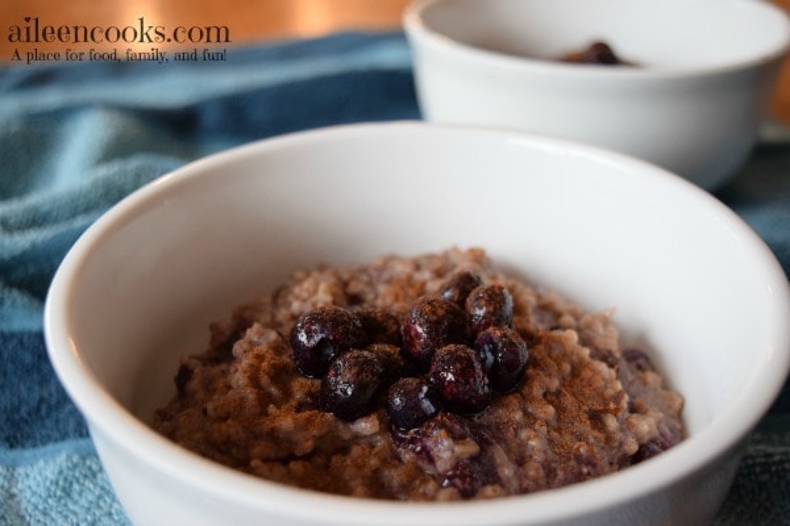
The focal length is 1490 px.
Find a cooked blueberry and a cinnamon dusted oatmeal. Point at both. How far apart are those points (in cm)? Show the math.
Cooked blueberry: pixel (323, 338), depth: about 27.1 cm
Cinnamon dusted oatmeal: pixel (419, 387), depth: about 25.9 cm
Difference in the image plane: about 1.9 cm
Depth difference = 27.1 - 25.9 = 1.2 cm
Distance = sqrt(difference in the image plane^2 + depth difference^2) = sqrt(1.9^2 + 1.2^2) = 2.2 cm
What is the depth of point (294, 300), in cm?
30.1
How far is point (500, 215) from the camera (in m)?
0.325
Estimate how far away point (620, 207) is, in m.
0.308
